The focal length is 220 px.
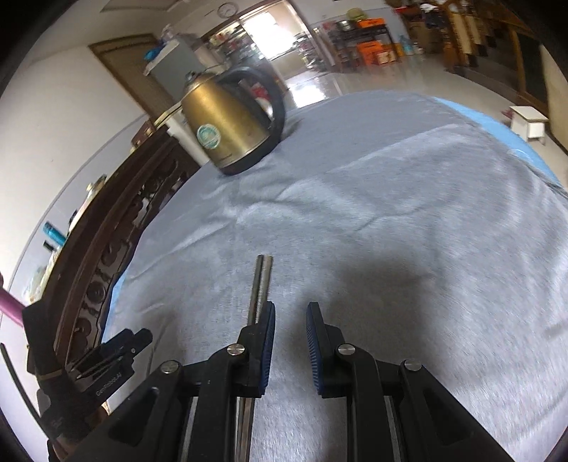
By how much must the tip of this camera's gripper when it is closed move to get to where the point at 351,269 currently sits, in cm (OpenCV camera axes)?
(5.1, -2.1, 4.3)

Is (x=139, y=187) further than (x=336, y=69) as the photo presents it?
No

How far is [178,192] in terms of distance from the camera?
559 millimetres

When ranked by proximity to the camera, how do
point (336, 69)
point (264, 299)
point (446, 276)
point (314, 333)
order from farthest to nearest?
1. point (336, 69)
2. point (264, 299)
3. point (446, 276)
4. point (314, 333)

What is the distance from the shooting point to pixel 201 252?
300mm

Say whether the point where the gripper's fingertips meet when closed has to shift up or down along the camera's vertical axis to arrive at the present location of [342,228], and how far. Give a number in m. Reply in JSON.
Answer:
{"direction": "up", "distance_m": 0.057}

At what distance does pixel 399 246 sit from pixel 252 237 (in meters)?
0.165

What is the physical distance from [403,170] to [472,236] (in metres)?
0.105

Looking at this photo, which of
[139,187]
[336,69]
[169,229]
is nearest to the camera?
[169,229]

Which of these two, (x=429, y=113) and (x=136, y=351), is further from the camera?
(x=429, y=113)

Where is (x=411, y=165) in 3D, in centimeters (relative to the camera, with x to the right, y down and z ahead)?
(13.5, -9.2, 19.6)

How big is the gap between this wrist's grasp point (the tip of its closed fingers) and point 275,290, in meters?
0.070

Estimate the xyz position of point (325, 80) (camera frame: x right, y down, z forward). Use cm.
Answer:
(60.1, -267.8, 263.6)

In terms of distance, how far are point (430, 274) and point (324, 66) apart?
4594 millimetres

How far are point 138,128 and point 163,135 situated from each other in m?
1.540

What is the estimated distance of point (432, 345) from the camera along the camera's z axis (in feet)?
0.356

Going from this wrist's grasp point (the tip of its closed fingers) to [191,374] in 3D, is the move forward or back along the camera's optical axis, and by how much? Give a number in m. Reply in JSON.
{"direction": "back", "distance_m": 0.062}

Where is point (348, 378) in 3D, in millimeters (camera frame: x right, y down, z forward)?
(22, 46, 67)

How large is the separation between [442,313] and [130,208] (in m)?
0.735

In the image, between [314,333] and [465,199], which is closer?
[314,333]

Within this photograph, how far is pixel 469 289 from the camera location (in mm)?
111

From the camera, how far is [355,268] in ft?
0.559

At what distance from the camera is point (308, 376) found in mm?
140

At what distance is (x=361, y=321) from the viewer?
0.474 feet

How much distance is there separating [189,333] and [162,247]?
0.790ft

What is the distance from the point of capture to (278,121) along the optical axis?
0.344 metres

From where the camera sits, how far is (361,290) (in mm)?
157
